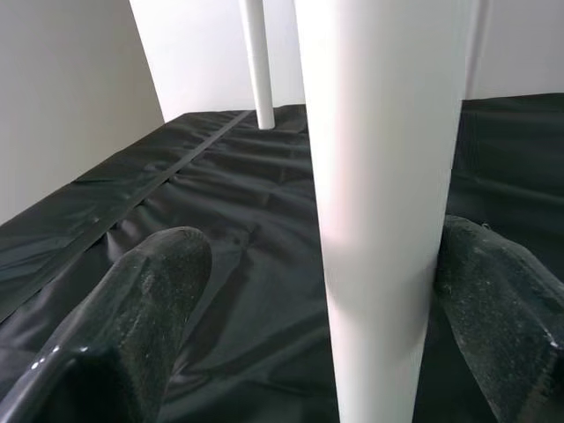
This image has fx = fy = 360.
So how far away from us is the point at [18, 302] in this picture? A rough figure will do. 269 mm
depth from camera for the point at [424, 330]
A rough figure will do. 99 mm
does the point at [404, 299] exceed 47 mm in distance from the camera yes
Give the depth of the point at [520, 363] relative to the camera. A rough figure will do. 62 mm
